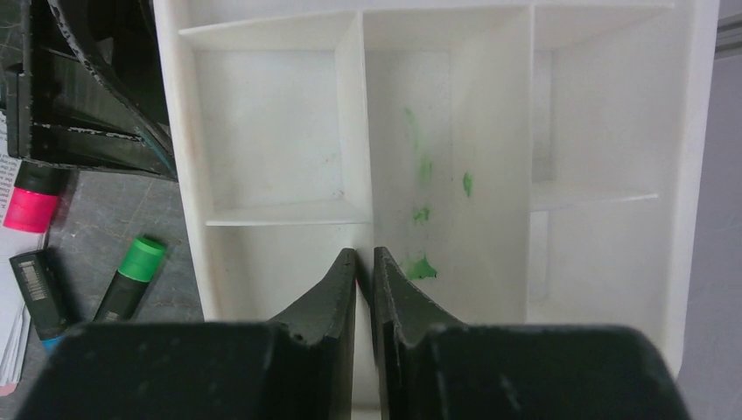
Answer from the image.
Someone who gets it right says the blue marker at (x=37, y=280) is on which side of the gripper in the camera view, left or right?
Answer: left
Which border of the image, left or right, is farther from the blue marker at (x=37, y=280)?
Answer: right
